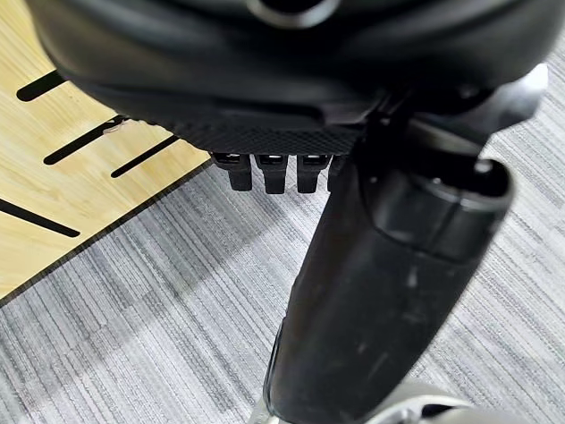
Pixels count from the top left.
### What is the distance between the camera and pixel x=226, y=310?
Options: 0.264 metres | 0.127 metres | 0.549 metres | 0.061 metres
0.549 metres

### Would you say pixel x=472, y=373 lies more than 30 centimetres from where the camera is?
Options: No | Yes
Yes

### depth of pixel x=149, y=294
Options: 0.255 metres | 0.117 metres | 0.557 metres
0.557 metres

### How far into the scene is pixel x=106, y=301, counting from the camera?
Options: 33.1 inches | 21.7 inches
21.7 inches

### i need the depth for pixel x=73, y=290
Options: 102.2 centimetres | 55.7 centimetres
55.7 centimetres

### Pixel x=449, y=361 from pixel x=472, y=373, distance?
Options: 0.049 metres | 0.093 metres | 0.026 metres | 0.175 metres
0.049 metres

